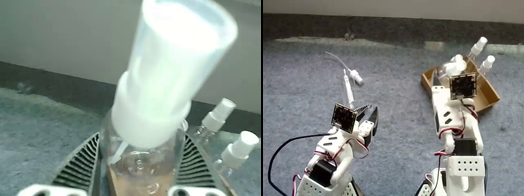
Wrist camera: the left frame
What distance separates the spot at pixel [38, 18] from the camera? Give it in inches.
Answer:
16.0 in
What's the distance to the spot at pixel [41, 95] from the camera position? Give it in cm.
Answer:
40.0 cm
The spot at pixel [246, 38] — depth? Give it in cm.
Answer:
36.7 cm
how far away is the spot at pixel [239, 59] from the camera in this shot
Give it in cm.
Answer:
39.6 cm
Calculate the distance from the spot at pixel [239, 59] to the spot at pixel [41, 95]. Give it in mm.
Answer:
432 mm
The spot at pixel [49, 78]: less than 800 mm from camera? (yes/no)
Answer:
yes
